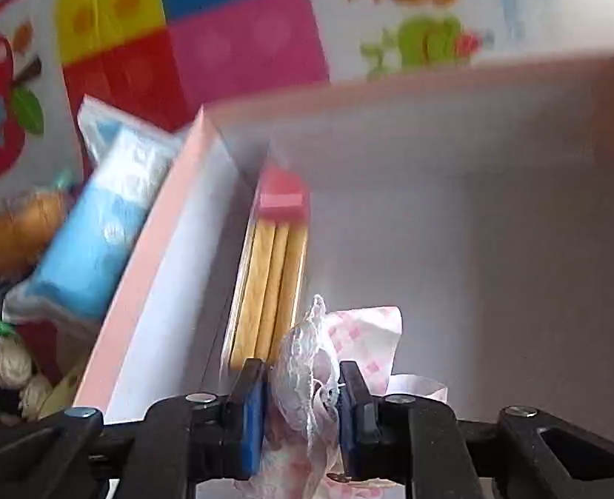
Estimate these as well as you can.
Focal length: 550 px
Checking: how far is the crinkly pink-and-white wrapped packet seen at (301,409) from point (191,325)? Round it. Reply in plain English.
The 3D distance between the crinkly pink-and-white wrapped packet seen at (301,409) and point (191,325) comes to 0.12 m.
Tell me if the crinkly pink-and-white wrapped packet seen at (301,409) is farther away than point (110,132).
No
So how far is point (326,455) from point (110,132)? Round it. Reply in plain English.
distance from point (326,455) to point (110,132) is roughly 0.20 m
Who's closer to the camera, point (609,257) or point (262,165)? Reply in plain English.
From the camera's viewpoint, the closer of point (609,257) and point (262,165) is point (609,257).
